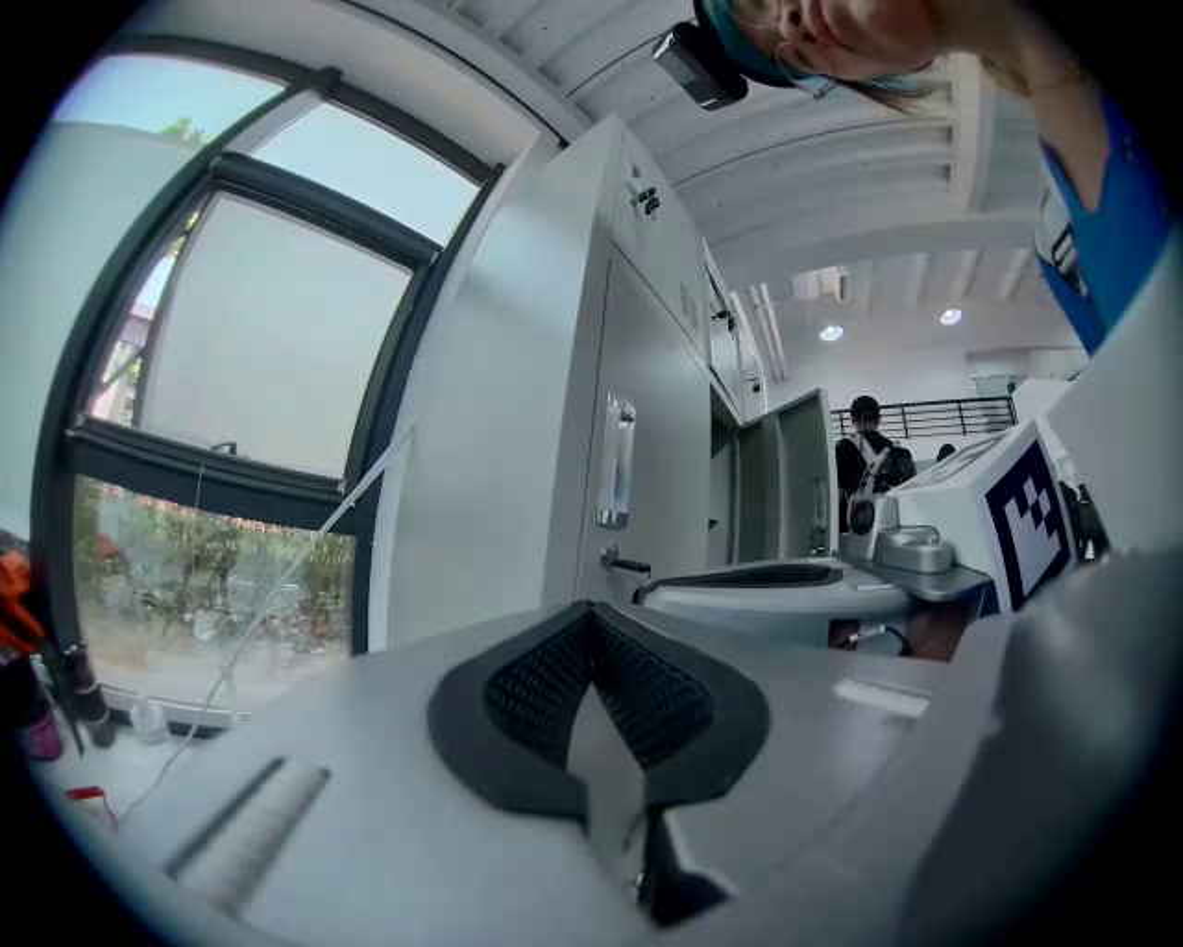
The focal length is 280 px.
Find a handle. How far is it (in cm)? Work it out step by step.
Pixel: (621, 415)
Opposite edges: (611, 528), (621, 399)
Size in pixels = sqrt((621 - 611)^2 + (528 - 399)^2) = 129 px
Real size: about 11.0 cm
Depth = focal length * real size / size in pixels = 280 * 11.0 / 129 = 23.9 cm
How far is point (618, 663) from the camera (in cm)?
8.5
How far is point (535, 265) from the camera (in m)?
0.281
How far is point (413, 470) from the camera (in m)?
0.410
